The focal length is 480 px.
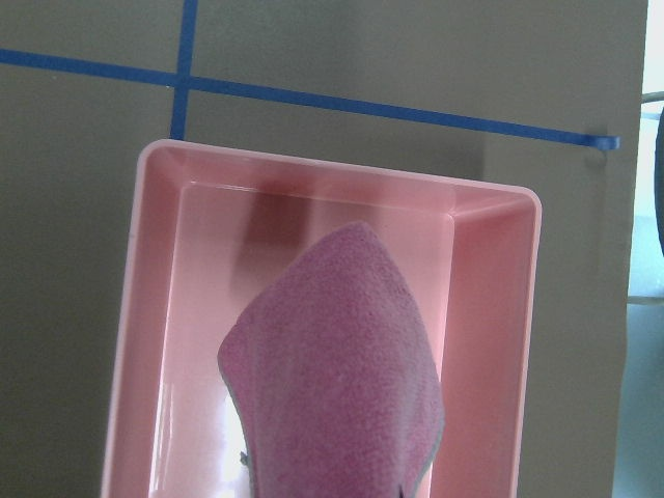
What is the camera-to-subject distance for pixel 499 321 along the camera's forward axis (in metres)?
0.331

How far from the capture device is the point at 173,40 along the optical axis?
362mm

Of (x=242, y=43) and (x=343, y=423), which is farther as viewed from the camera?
(x=242, y=43)

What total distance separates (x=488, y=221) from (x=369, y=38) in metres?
0.176

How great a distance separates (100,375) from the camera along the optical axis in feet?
1.163

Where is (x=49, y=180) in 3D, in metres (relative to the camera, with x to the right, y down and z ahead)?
(-0.206, -0.049, 0.348)

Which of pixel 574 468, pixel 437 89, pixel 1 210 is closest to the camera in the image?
pixel 1 210

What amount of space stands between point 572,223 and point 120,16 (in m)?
0.404

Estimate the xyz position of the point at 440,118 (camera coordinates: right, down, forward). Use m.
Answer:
(0.089, -0.108, 0.401)

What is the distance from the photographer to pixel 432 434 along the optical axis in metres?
0.189

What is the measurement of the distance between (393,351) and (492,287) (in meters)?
0.184

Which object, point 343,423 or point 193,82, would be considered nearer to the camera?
point 343,423

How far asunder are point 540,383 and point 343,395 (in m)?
0.314

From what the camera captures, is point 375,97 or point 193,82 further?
point 375,97

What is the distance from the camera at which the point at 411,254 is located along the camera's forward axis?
393mm

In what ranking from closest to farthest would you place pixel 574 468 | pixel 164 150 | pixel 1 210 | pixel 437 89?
pixel 164 150
pixel 1 210
pixel 437 89
pixel 574 468

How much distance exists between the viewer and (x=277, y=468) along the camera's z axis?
0.555ft

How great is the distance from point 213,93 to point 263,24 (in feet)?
0.222

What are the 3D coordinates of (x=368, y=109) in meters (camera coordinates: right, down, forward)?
(0.029, -0.112, 0.389)

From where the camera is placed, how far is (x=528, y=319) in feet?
1.006

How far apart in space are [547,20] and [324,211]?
0.261 meters

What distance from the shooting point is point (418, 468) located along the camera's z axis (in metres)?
0.179

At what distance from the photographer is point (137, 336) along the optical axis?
0.926 ft
